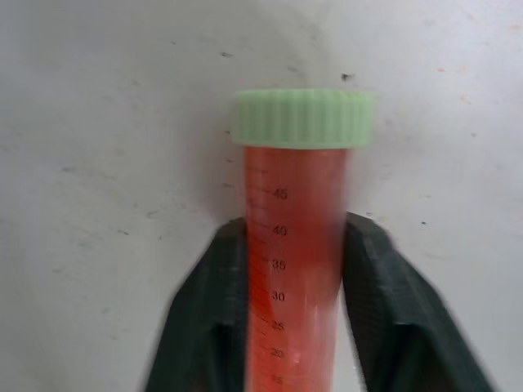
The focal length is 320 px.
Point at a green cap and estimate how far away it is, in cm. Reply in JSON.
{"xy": [279, 118], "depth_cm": 6.9}
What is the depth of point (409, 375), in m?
0.061
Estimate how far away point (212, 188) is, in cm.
10.2
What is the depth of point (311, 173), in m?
0.074
